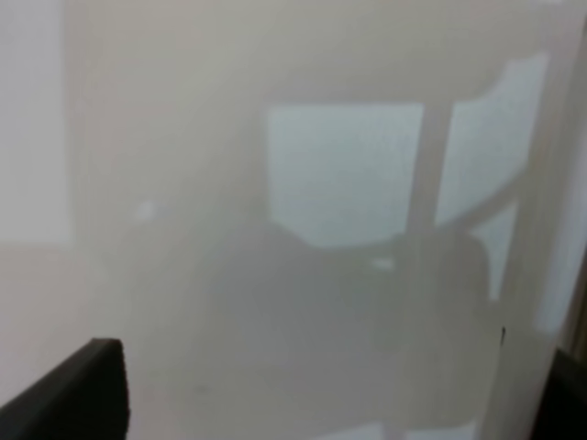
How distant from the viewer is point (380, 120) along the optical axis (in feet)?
0.48

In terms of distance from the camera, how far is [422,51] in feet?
0.46

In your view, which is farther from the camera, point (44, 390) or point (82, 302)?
point (82, 302)

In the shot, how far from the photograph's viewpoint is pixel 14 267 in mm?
159

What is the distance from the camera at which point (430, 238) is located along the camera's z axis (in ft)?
0.51

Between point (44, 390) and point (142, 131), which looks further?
point (142, 131)

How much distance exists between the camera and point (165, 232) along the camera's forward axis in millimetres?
156

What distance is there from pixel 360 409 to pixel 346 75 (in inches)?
3.92

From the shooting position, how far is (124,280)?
0.16 meters

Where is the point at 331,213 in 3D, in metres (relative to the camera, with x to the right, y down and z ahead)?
(0.010, -0.002, 0.153)

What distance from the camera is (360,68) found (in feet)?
0.47

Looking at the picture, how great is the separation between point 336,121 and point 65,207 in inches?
3.05

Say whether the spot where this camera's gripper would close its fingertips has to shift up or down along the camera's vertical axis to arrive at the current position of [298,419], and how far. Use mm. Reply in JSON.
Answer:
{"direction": "down", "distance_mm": 31}

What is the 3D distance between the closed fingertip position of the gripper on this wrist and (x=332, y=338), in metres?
0.05

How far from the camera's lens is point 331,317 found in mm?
163

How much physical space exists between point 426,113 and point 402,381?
0.263ft

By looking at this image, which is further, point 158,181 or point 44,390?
point 158,181

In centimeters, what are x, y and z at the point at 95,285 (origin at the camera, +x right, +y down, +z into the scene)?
(-5.7, 1.9, 16.1)

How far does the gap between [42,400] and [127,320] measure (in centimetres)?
7.4

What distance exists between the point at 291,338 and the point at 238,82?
7.5cm

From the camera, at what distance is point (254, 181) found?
151mm

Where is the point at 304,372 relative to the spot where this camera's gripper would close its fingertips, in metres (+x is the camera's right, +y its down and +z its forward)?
(0.000, 0.016, 0.048)

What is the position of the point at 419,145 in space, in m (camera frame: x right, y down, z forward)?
(0.033, -0.020, 0.148)

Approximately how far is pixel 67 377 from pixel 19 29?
9.1cm

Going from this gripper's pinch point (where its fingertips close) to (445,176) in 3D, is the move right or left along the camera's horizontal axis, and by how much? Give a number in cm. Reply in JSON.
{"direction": "right", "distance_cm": 3.8}
